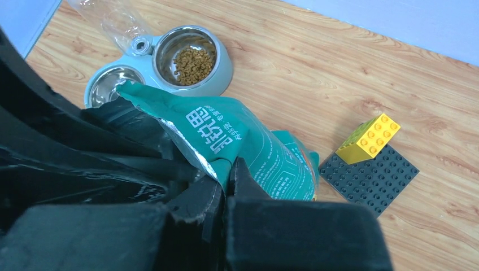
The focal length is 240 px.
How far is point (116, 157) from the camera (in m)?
0.15
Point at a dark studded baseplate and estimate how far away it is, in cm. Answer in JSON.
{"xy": [370, 180], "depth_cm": 43.3}
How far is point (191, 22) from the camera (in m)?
0.54
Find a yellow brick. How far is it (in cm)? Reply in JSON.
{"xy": [363, 145], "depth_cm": 34.8}
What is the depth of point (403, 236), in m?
0.42
